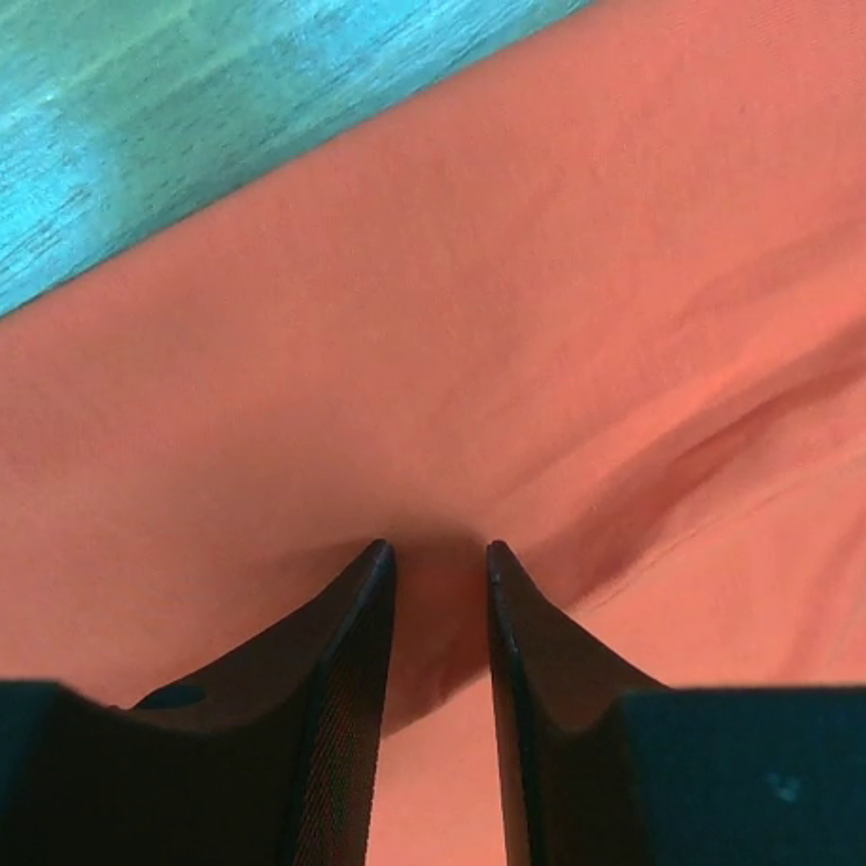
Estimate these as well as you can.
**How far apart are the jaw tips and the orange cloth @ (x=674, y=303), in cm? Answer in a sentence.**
The orange cloth is located 6.9 cm from the end effector's fingertips.

